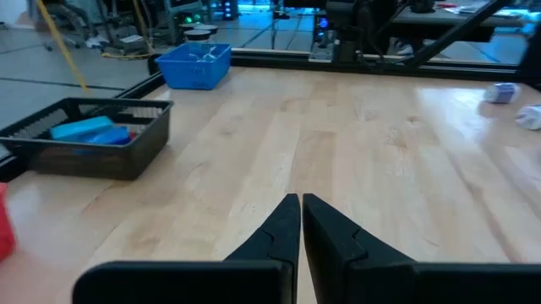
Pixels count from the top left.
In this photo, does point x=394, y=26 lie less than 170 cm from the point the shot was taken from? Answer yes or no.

yes

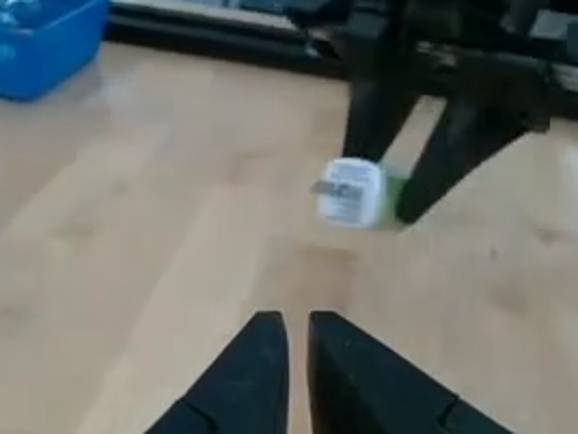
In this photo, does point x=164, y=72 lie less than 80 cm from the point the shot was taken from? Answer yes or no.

yes

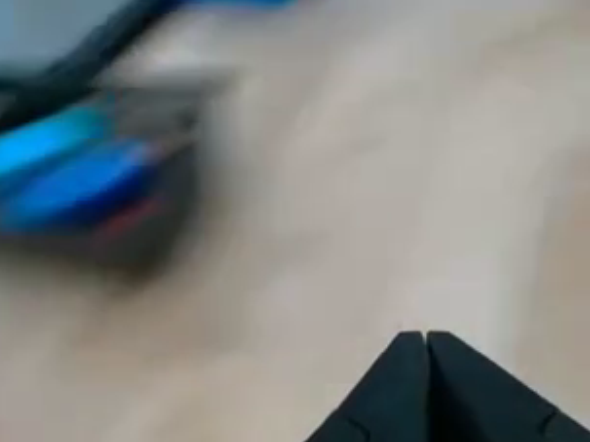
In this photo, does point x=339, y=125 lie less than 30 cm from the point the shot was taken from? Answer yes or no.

no

